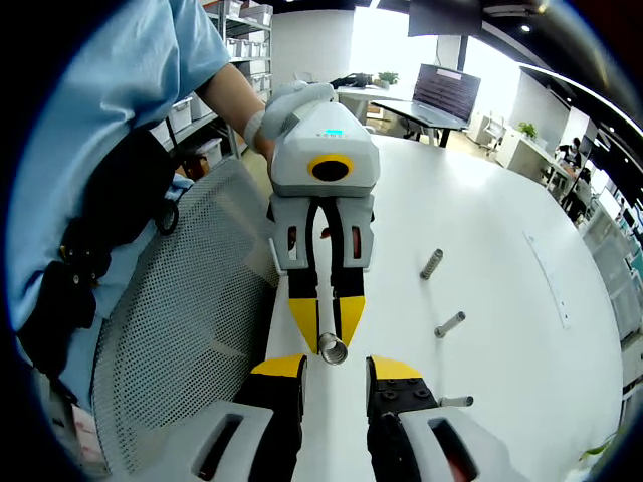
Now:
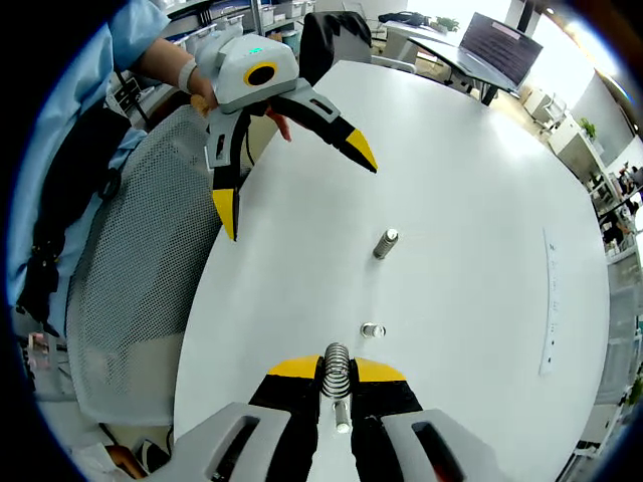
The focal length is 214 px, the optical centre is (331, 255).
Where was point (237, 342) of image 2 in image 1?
[334, 382]
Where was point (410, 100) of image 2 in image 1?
[393, 160]
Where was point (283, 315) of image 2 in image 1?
[372, 342]
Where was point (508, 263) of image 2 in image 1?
[506, 259]
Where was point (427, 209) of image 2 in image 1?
[440, 238]
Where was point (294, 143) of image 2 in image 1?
hidden
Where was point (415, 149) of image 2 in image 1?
[414, 197]
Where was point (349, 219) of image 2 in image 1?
[392, 257]
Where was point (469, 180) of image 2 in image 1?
[458, 211]
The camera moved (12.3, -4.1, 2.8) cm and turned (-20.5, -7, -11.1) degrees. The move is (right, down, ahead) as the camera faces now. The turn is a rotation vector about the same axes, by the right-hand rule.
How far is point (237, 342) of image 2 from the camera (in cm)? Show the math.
Match in image 1: (334, 382)
Lens distortion: too large to triangulate
Depth by eye ~ 22.1 cm
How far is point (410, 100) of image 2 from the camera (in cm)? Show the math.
Match in image 1: (393, 160)
Lens distortion: too large to triangulate
Depth by eye ~ 37.4 cm
